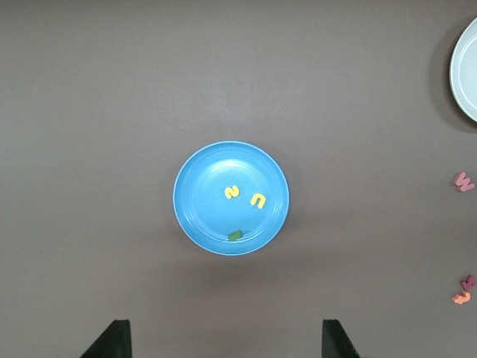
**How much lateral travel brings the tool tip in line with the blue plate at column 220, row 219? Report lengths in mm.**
left 39 millimetres

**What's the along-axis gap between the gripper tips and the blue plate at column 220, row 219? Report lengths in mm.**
413 millimetres

